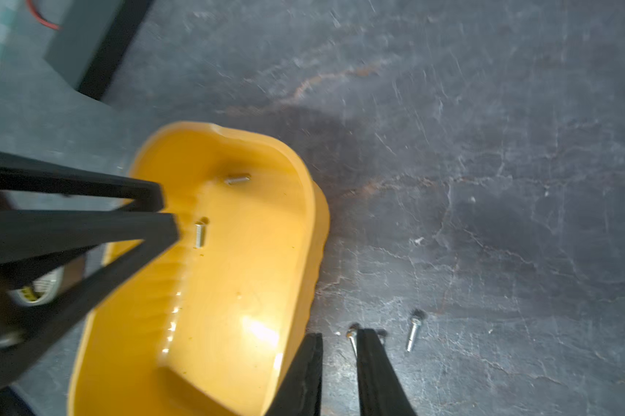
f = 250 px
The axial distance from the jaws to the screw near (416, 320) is 67 mm.
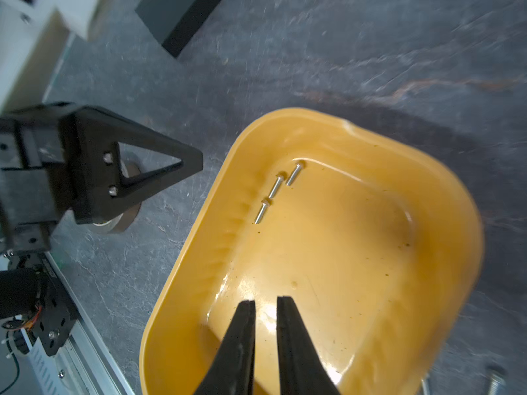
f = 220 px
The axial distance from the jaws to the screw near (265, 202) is 129 mm.
